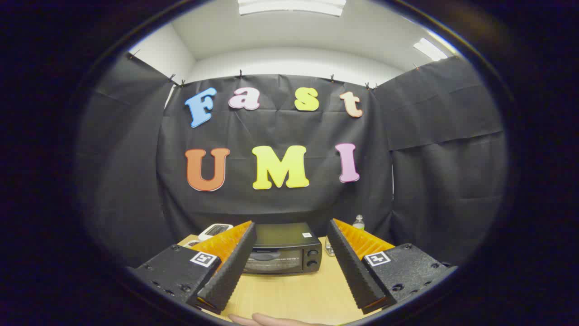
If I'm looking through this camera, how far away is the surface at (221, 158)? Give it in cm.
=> 81.3
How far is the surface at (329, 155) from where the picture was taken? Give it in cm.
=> 94.4
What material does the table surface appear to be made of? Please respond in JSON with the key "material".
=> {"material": "wood"}
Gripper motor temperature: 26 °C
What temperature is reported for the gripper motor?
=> 26 °C
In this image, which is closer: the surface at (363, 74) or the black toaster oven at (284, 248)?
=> black toaster oven at (284, 248)
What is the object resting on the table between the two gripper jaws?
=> It is a black appliance that resembles a toaster oven.
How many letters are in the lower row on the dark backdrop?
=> Three letters.
